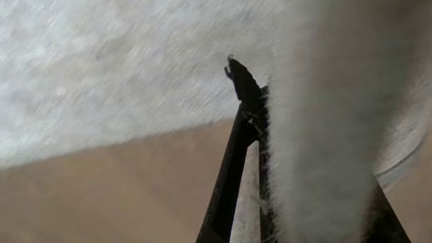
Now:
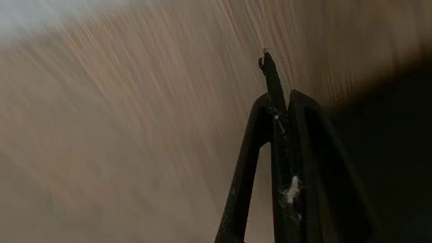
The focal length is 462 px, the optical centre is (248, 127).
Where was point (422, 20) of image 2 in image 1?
out of view
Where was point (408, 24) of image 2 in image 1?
out of view
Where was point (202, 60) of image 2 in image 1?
out of view
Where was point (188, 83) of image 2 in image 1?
out of view
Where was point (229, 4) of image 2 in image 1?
out of view
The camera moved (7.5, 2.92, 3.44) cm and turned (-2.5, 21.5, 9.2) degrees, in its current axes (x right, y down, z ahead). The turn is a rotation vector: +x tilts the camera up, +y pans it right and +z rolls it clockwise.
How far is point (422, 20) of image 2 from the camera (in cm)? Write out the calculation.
Same point in image 1: out of view, so can't triangulate
Depth by eye ≈ 51.8 cm
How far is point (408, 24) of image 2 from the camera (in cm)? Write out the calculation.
Same point in image 1: out of view, so can't triangulate
Depth by eye ≈ 51.5 cm
